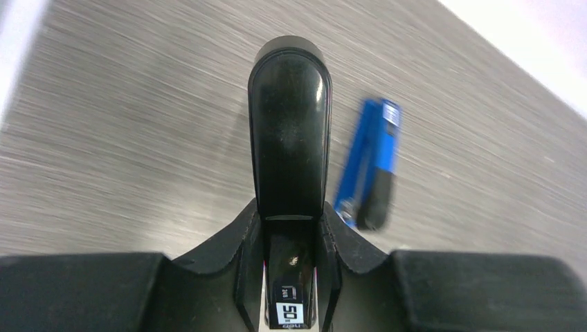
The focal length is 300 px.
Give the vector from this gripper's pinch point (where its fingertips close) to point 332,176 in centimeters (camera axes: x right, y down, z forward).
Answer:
(4.7, -0.8, 19.1)

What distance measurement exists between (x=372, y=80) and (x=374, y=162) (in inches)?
4.21

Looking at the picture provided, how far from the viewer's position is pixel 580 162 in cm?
55.9

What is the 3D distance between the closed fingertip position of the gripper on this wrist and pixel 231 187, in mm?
156

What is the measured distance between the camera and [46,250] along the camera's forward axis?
236 mm

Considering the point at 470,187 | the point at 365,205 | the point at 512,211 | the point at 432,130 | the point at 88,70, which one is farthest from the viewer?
the point at 512,211

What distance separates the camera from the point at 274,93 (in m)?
0.097

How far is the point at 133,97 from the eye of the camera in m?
0.254

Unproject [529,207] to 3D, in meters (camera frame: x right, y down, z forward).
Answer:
(0.404, 0.067, 0.504)

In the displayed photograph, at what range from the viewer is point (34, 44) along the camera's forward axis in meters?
0.225

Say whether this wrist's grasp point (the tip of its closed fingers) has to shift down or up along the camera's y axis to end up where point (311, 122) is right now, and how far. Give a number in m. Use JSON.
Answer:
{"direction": "up", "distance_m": 0.033}

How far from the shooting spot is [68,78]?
0.769ft

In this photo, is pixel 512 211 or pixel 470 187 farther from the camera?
pixel 512 211

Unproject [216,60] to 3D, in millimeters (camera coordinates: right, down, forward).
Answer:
(-72, -101, 280)

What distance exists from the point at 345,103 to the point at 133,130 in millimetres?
218

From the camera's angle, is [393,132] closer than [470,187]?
Yes

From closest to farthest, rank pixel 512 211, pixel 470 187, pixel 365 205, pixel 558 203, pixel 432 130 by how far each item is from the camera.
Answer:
1. pixel 365 205
2. pixel 432 130
3. pixel 470 187
4. pixel 512 211
5. pixel 558 203

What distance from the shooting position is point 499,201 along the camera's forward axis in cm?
46.9

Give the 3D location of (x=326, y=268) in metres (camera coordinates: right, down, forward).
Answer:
(0.009, 0.028, 0.083)

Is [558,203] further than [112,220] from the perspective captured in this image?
Yes

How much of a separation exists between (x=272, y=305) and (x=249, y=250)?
56mm

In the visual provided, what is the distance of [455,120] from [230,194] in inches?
12.85

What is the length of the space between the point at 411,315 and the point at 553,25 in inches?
21.79

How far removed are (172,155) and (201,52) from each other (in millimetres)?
97

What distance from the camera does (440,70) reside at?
1.300 ft

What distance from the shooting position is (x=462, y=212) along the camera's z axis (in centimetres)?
43.6

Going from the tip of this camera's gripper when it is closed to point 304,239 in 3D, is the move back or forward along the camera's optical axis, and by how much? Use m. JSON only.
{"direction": "back", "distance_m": 0.031}
